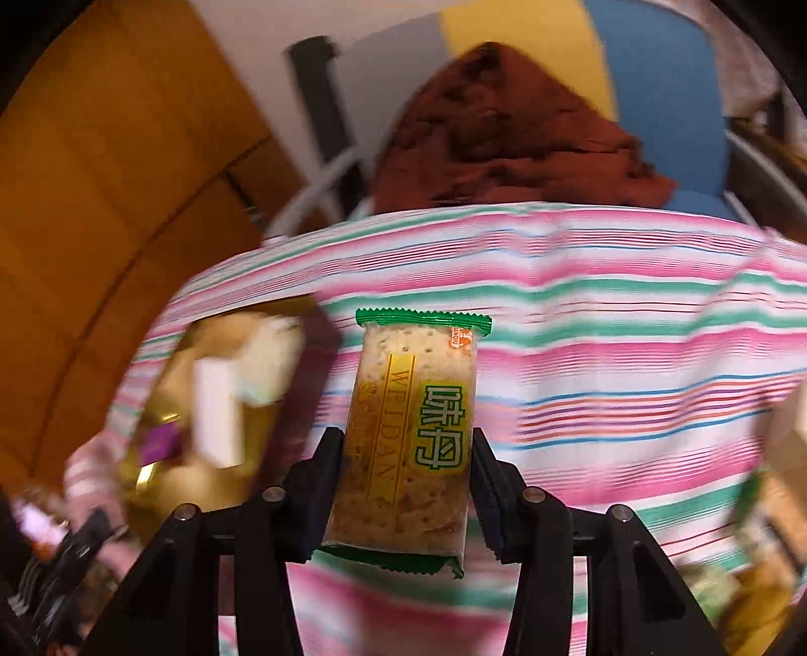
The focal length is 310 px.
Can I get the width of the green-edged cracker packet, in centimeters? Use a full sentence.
The true width of the green-edged cracker packet is 4.7 cm.
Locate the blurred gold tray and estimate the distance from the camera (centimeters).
(186, 493), 25.6 cm
